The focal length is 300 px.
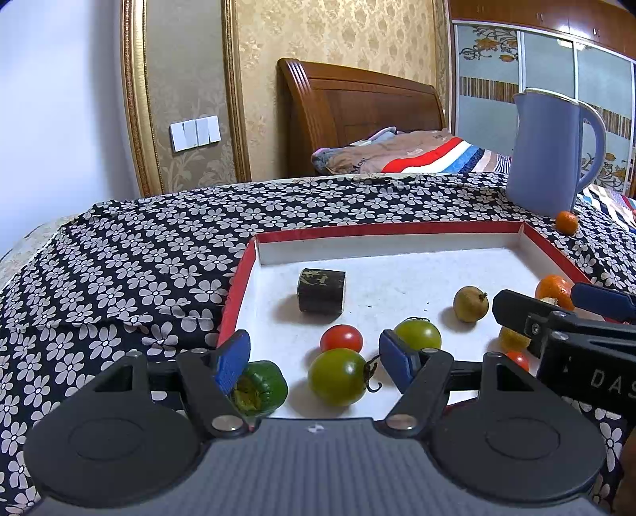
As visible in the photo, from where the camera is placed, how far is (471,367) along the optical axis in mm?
88

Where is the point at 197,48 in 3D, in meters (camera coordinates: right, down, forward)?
(-0.374, -0.689, 0.706)

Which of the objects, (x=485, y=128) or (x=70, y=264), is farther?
(x=485, y=128)

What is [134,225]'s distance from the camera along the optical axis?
0.422m

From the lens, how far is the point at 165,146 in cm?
76.5

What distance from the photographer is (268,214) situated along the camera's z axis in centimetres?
42.4

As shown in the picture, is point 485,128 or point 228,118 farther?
point 485,128

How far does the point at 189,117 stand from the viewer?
78.9cm

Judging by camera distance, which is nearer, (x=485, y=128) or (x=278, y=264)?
(x=278, y=264)

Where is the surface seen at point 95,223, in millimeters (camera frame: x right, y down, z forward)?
(-413, -78, 443)

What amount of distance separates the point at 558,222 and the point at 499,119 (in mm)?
3212

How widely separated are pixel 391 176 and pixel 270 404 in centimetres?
48.5

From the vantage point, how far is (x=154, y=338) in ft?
0.706

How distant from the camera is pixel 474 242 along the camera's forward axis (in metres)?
0.303

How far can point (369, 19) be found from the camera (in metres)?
1.315

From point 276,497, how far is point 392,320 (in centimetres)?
19.7

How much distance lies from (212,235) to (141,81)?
63.7cm
